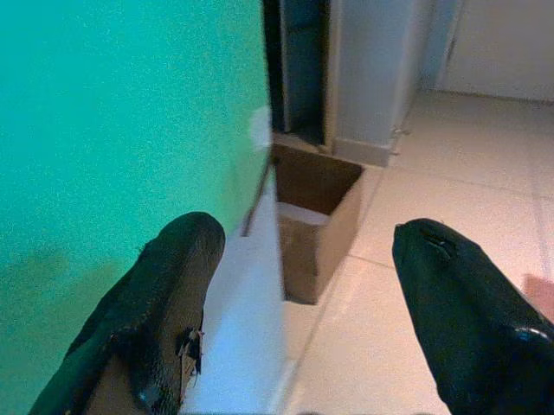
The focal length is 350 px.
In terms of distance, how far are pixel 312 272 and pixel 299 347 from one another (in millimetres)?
178

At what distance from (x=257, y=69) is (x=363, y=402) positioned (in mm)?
719

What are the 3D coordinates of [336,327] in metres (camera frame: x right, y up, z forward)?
(0.140, -0.292, 0.868)

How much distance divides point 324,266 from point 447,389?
81.0 centimetres

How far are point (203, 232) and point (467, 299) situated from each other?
0.199 ft

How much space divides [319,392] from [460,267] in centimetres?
80.5

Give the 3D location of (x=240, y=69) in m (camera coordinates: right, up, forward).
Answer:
(-0.034, 0.122, 0.309)

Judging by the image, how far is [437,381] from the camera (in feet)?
0.259

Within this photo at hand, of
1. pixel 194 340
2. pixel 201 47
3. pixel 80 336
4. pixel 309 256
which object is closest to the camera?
pixel 80 336

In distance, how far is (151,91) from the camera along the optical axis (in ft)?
0.719

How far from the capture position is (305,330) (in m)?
0.865

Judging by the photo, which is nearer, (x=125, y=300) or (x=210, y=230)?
(x=125, y=300)

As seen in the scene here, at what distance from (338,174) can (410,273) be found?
0.895 meters

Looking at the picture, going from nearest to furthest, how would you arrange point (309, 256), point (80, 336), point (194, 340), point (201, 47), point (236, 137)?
point (80, 336), point (194, 340), point (201, 47), point (236, 137), point (309, 256)

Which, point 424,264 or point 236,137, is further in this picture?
point 236,137

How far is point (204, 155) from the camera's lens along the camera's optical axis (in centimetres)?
28.8

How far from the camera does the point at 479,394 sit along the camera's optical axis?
2.57 inches

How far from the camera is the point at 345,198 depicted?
2.812 ft

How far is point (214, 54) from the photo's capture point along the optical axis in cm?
27.1

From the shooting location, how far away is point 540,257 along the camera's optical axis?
0.979 meters

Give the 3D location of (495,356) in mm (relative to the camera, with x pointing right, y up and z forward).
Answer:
(38, -26, 61)

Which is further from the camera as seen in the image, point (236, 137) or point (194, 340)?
point (236, 137)

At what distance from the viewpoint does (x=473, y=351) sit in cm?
6.5
